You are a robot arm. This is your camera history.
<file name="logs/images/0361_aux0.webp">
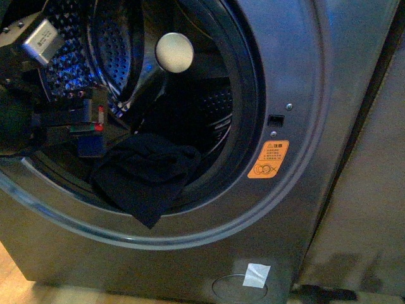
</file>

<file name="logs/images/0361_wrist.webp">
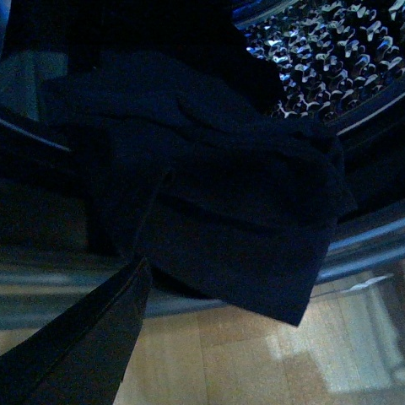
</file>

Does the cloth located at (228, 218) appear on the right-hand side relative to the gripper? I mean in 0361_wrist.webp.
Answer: no
